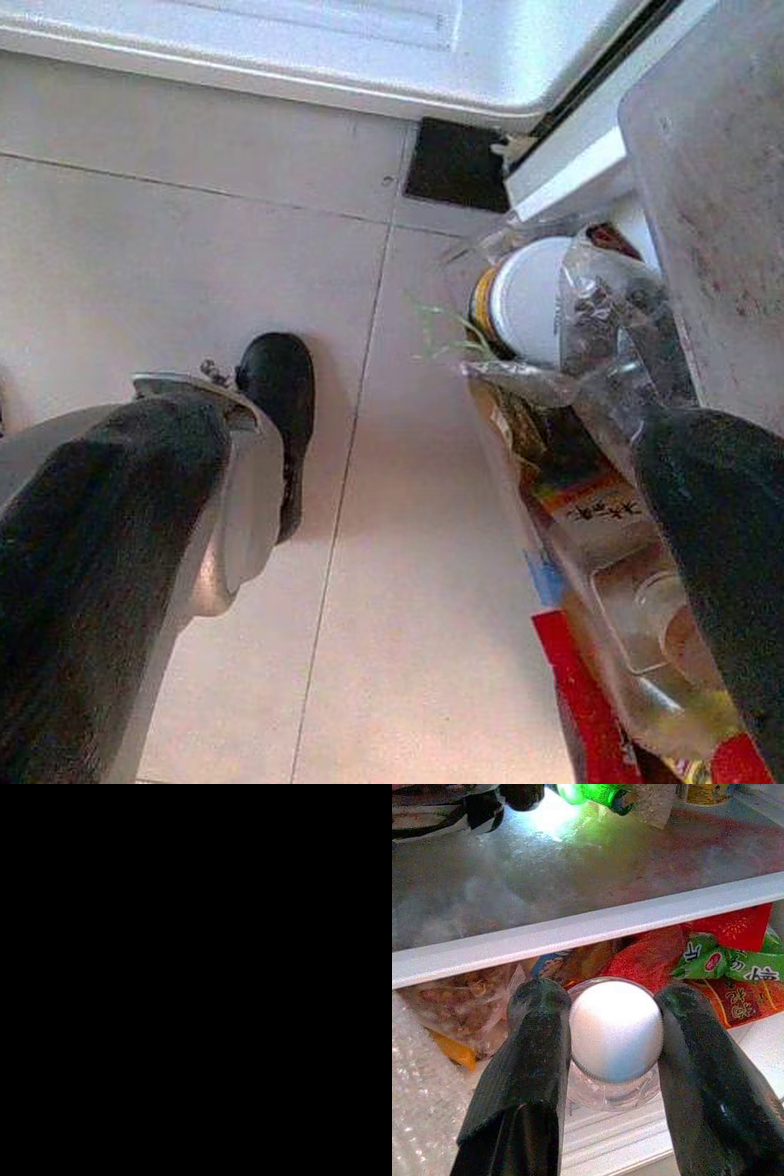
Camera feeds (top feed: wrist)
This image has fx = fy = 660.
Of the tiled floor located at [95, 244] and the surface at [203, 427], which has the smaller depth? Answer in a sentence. Looking at the tiled floor located at [95, 244] and the surface at [203, 427], the camera sits closer to the surface at [203, 427].
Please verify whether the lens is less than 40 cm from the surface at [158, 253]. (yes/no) no
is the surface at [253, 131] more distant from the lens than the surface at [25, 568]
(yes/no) yes
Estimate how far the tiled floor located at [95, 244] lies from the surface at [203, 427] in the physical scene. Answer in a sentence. The vector from the surface at [203, 427] to the tiled floor located at [95, 244] has a length of 57.9 cm.
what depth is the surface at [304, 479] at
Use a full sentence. The distance from the camera to the surface at [304, 479] comes out to 65.7 cm.
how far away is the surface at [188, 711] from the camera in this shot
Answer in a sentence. Looking through the camera, the surface at [188, 711] is about 66.8 cm away.
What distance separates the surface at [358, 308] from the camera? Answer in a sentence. The z-distance from the camera to the surface at [358, 308] is 63.3 cm.
